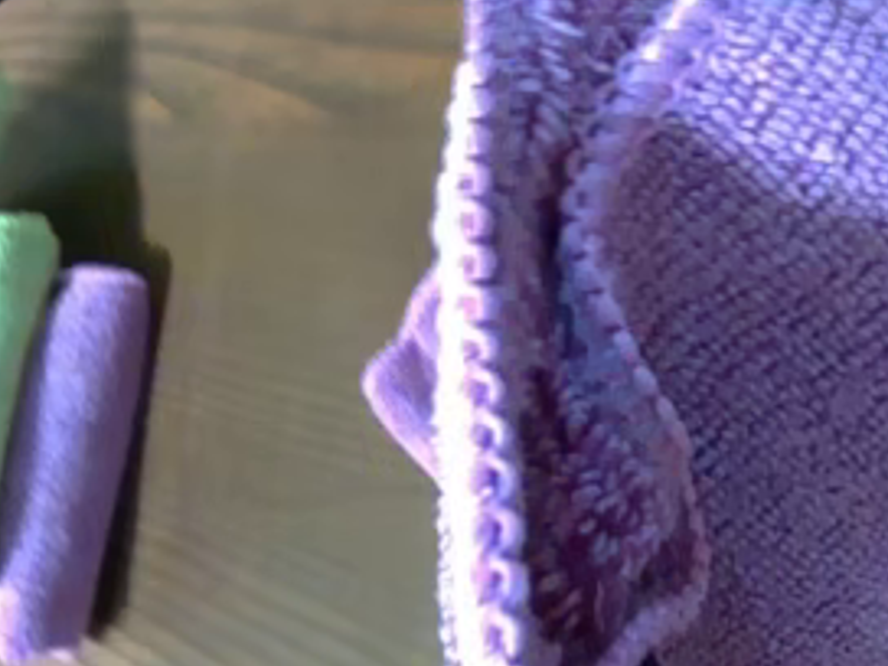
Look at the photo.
Input: Can the hand, opened 8 centimetres, get around the pink-purple cloth at pixel 86,377? Return a boolean.
Output: True
Input: How long does the pink-purple cloth at pixel 86,377 measure from end to end? A rough figure will do. Say it as you would aloud.
Output: Twelve centimetres
Input: camera to the pink-purple cloth at pixel 86,377 distance pls
A rough figure will do. Say it as you would aloud.
Output: Thirty-two centimetres
